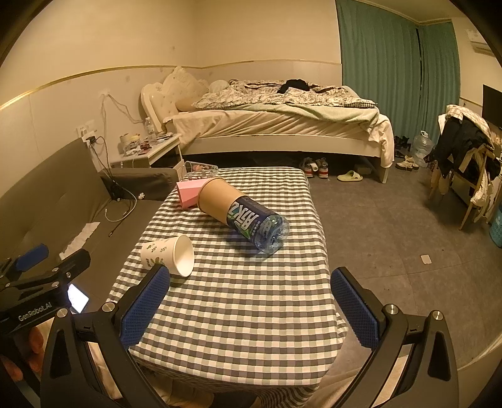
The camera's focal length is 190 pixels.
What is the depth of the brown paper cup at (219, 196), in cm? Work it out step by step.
True span ~ 7.7 cm
Opposite edges: (209, 214), (228, 183)
Apparent span = sqrt((228 - 209)**2 + (214 - 183)**2) = 36 px
Distance from the camera = focal length * true span / apparent span = 190 * 7.7 / 36 = 40.6 cm
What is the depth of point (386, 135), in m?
1.201
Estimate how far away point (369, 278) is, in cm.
78.6
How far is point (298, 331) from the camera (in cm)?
22.5
